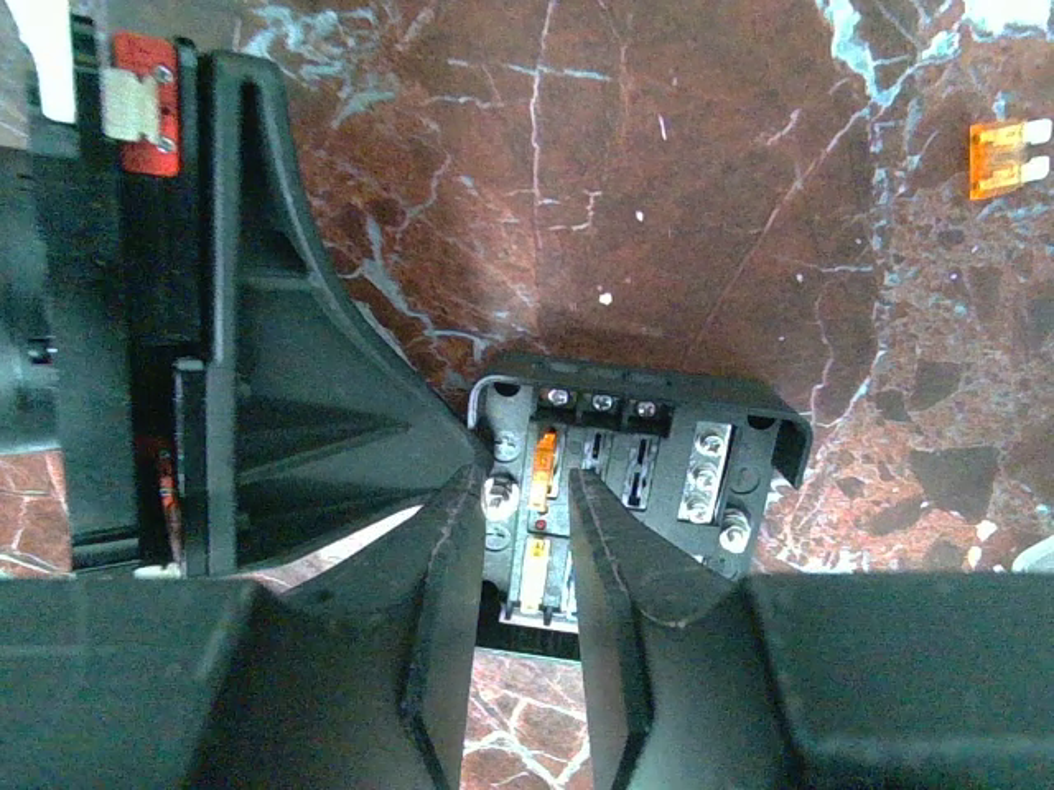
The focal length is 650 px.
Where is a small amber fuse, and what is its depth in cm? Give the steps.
Location: (1000, 165)
Endpoints: (1009, 122), (1013, 188)
Size in pixels = √((1013 − 1009)² + (188 − 122)²) = 66 px
Actual size ≈ 1.7 cm
Depth = focal length × actual size / size in pixels = 650 × 1.7 / 66 = 16.7 cm
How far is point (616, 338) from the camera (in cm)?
19.1
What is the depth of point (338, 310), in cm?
13.0
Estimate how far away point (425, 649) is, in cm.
7.2
